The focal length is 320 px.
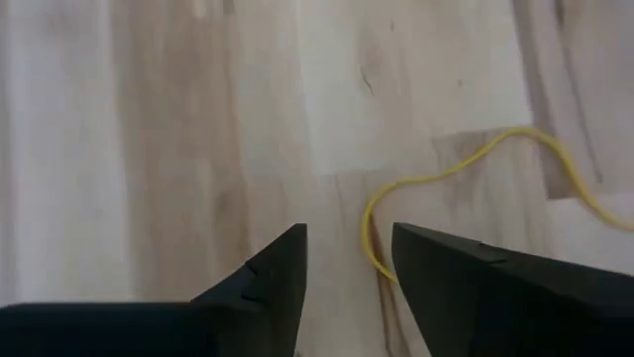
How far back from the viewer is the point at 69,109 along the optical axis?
5.50 inches

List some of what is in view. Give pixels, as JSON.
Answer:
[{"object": "pale yellow rubber band", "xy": [446, 175]}]

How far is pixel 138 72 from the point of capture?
0.139 m

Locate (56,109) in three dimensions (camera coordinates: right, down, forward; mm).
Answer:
(-115, -31, 140)

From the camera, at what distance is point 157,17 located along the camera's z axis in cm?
14.0

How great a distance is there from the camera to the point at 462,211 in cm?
12.6

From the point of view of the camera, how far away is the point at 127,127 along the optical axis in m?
0.138

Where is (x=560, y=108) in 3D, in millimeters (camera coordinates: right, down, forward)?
(97, -28, 127)

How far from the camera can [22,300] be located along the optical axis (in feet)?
0.442

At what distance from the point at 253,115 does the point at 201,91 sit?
25mm

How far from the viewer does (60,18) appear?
0.143m

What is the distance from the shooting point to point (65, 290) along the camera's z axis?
0.439 feet

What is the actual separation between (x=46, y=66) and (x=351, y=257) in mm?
158

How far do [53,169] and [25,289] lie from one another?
52 mm
